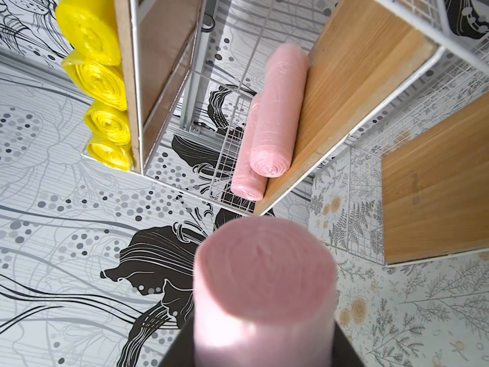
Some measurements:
The width across the pale pink roll seen at (272, 148) works out to 4.6cm.
At its longest, the pale pink roll seen at (272, 148) measures roughly 16.0cm.
By my estimate, the pale pink roll seen at (272, 148) is 27.1cm from the camera.
